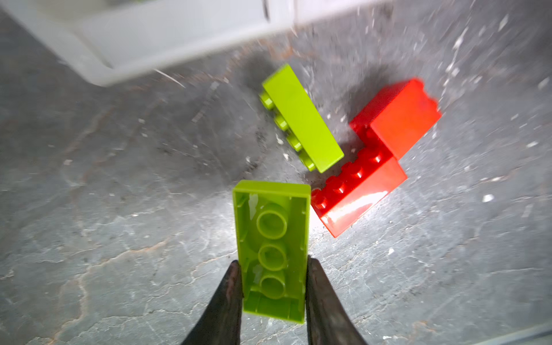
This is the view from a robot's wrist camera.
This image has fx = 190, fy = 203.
A tool is carried from the green lego at pixel column 271, row 205 straight over to the long red lego at pixel column 401, row 114. Does it head left or right in the picture?
=> Right
Which way would you flick the long red lego at pixel column 401, row 114, left or right from the camera's view, to widen its gap to the green lego at pixel column 271, row 205?
=> Right
Relative to the green lego at pixel column 271, row 205, does the long red lego at pixel column 401, row 114 belong to the background or the foreground of the shot?
=> The background
